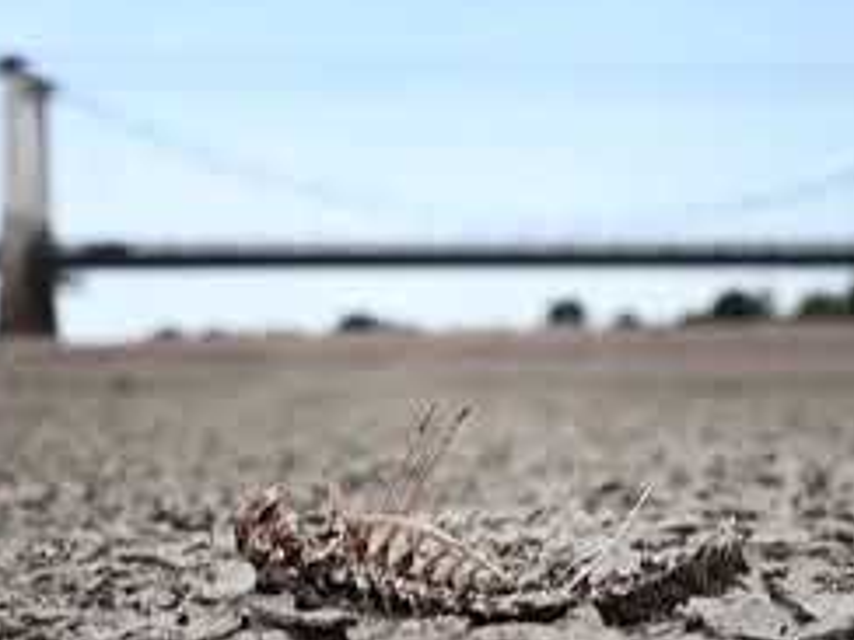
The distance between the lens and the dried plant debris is twenty-two inches.
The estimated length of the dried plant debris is nine inches.
